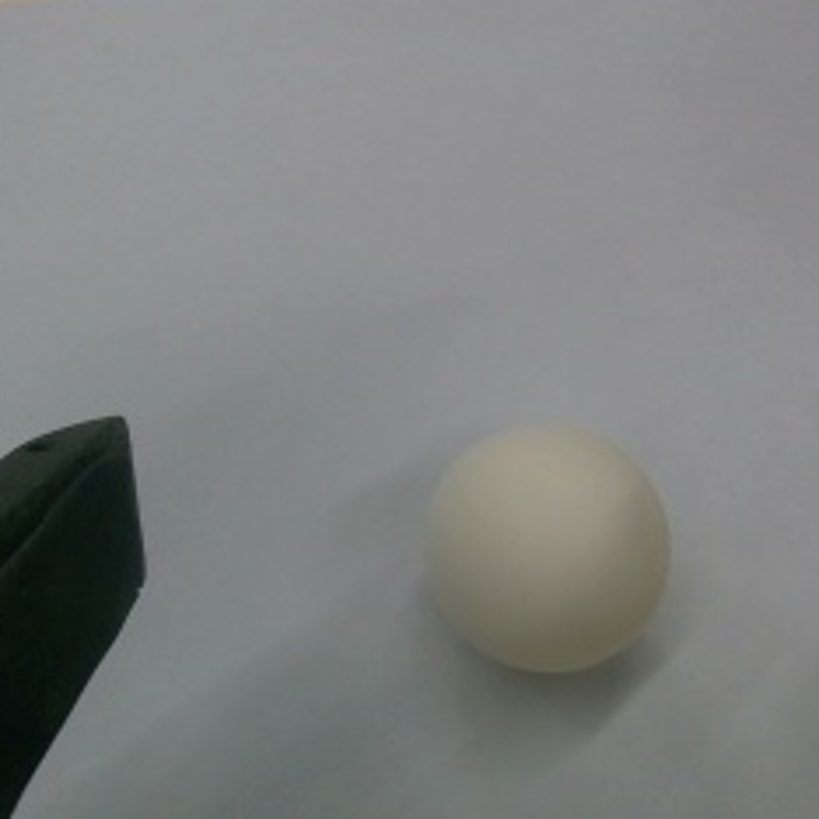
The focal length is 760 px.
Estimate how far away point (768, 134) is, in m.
0.264
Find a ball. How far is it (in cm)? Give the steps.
Pixel: (551, 547)
Edges: (425, 549), (670, 549)
Size in the image = 670 - 425 = 245 px
Actual size ≈ 3.8 cm
Depth = focal length * actual size / size in the image = 760 * 3.8 / 245 = 11.8 cm
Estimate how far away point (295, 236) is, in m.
0.207
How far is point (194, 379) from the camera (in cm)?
17.1
